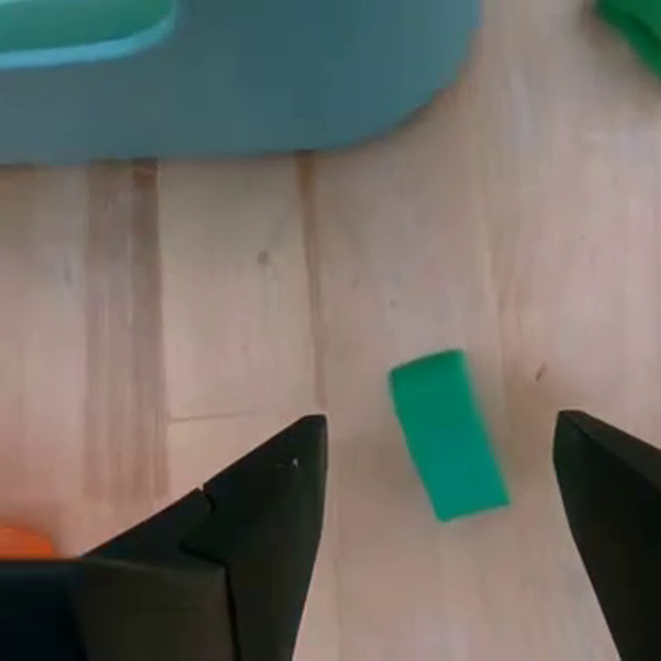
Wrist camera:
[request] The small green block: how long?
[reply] about 0.037 m
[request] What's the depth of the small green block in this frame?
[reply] about 0.131 m
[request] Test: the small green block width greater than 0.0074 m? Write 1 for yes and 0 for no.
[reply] 1
